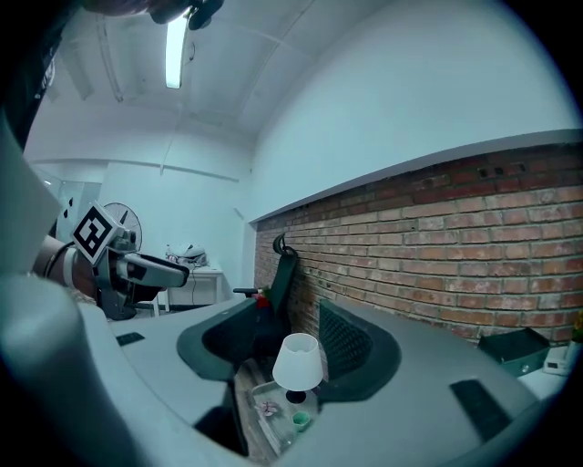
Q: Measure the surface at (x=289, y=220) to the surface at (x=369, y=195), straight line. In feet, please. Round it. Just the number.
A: 3
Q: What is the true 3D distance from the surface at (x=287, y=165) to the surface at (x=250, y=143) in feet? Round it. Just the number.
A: 6
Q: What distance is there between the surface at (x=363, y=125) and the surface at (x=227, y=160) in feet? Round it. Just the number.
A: 7
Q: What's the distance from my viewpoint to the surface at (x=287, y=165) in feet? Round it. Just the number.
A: 4
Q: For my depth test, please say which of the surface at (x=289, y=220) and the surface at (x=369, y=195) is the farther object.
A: surface at (x=289, y=220)
